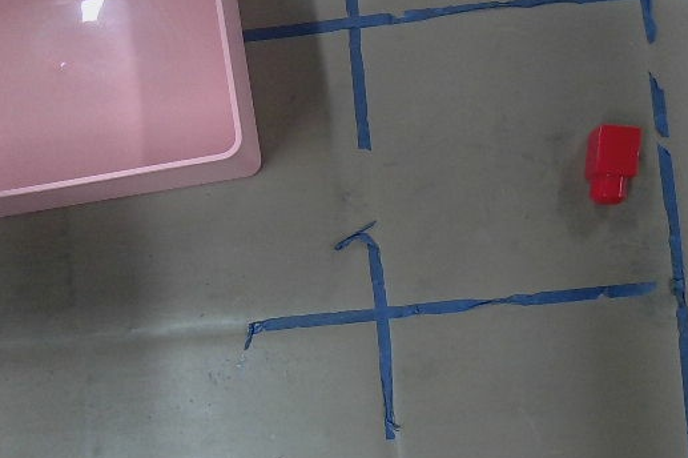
Tip to tip, the red block measures about 0.059 m.
The photo places the red block at a depth of 0.464 m.
